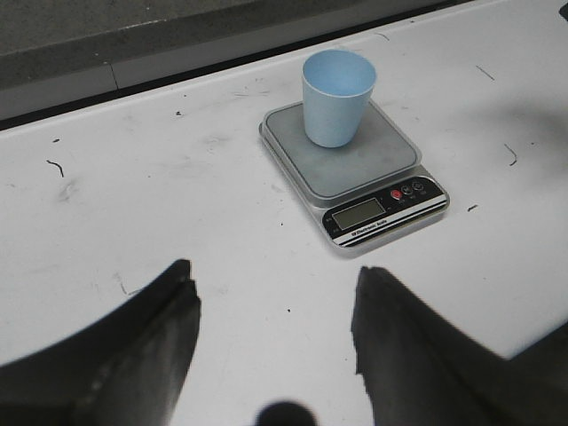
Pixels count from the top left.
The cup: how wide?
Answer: 6.5 centimeters
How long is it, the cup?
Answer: 10.0 centimeters
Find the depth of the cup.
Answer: 47.4 centimeters
